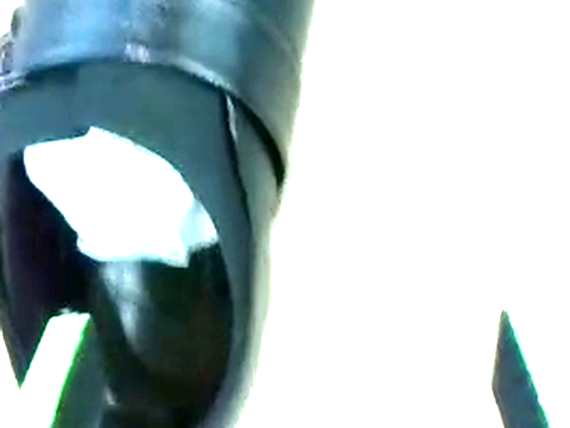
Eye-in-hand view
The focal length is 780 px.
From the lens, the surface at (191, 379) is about 19.5cm away.
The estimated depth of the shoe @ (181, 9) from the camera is 16.3cm.
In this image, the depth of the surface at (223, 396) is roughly 19.1cm.
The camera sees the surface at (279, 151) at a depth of 18.2cm.
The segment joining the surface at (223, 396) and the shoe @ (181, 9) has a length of 9.5cm.
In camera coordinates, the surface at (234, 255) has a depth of 16.7cm.
